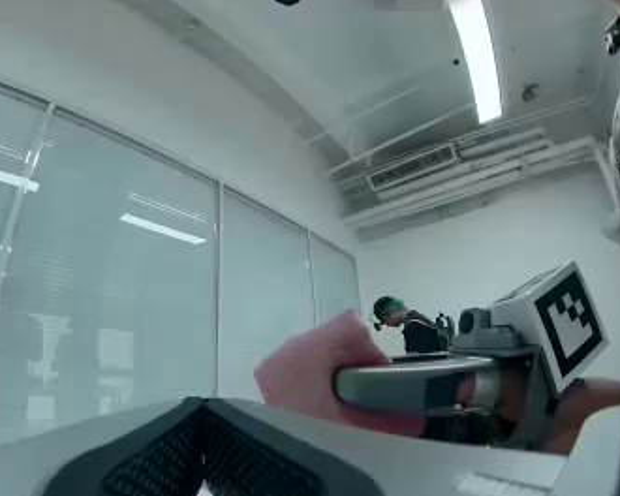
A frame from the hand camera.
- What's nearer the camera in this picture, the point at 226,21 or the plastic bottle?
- There isn't a plastic bottle in this view.
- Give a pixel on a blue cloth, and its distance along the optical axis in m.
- I can't spot any blue cloth.
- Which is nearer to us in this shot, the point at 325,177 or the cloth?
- Pretty sure it's the cloth.
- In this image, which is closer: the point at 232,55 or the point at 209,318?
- The point at 209,318 is in front.
